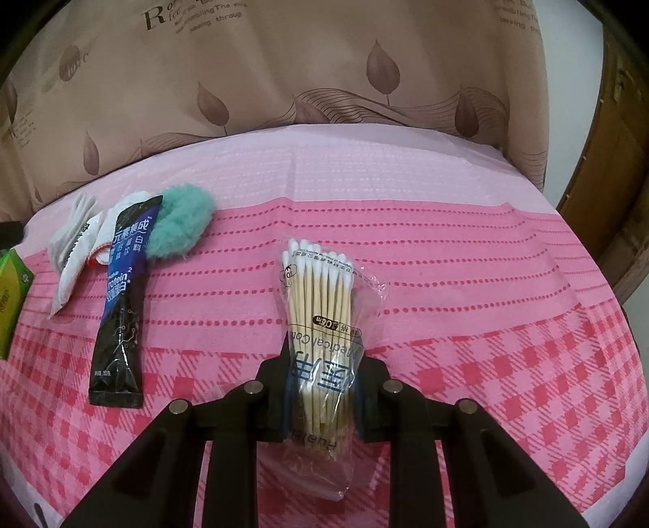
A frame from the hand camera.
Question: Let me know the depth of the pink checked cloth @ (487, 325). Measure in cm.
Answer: about 12.7 cm

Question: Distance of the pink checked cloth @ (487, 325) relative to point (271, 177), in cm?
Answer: about 22.6 cm

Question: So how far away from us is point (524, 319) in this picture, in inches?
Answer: about 5.0 in

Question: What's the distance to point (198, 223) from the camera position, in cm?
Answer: about 16.7 cm

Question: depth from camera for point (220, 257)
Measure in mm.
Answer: about 166 mm

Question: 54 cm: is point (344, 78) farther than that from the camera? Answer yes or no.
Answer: no

